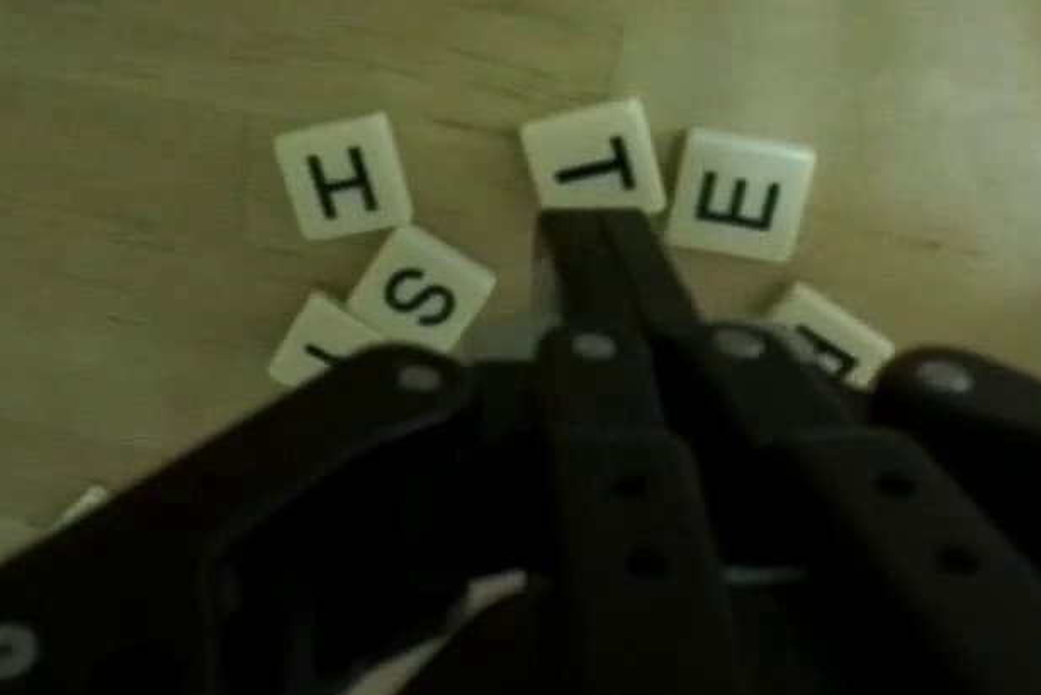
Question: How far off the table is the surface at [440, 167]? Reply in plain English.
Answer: Measured up from the table, the surface at [440, 167] is at 0.0 cm.

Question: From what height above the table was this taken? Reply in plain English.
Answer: The camera is 18.4 cm above the table.

